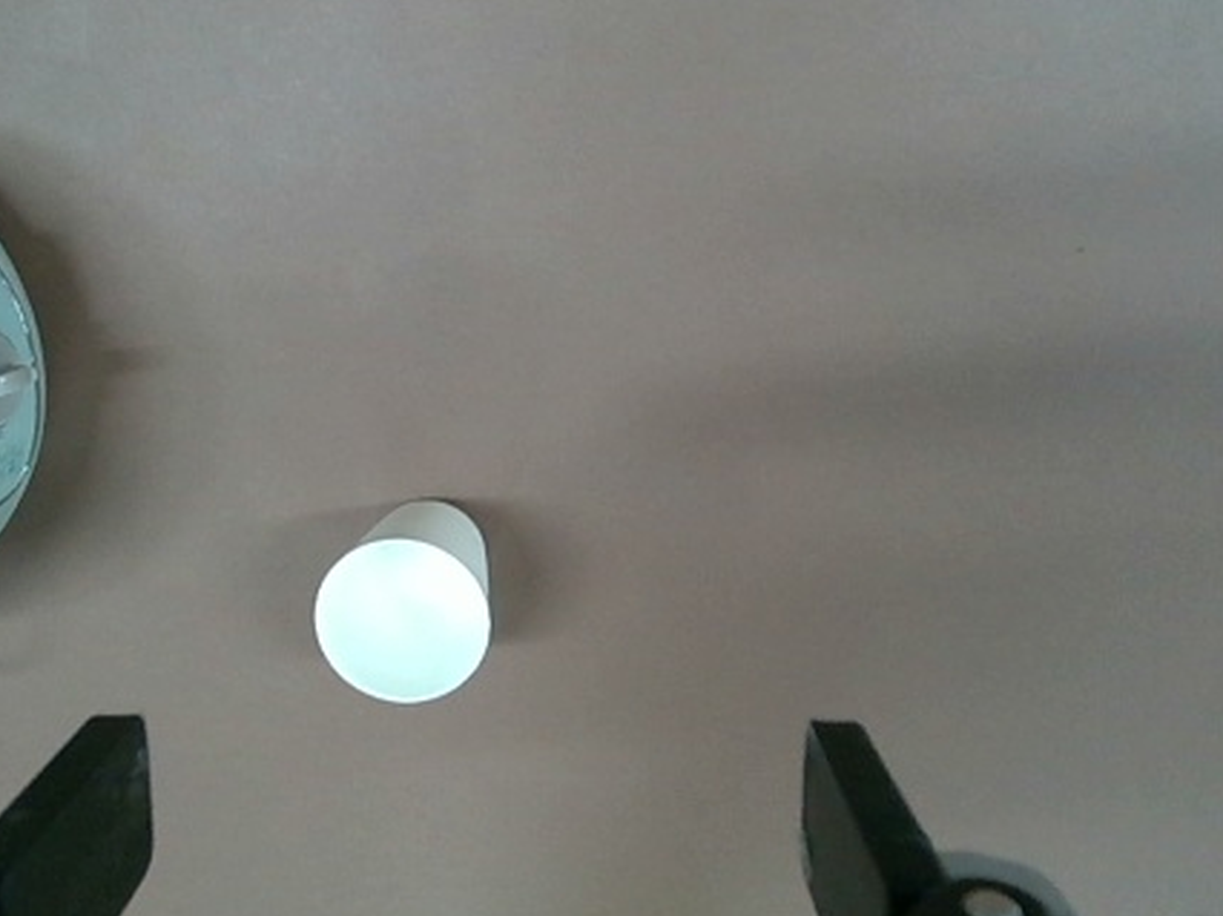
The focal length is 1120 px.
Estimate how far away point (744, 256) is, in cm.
52.9
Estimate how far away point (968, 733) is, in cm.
57.5
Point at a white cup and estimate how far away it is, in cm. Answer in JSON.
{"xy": [400, 613], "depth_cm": 48.3}
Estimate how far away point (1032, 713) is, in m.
0.571
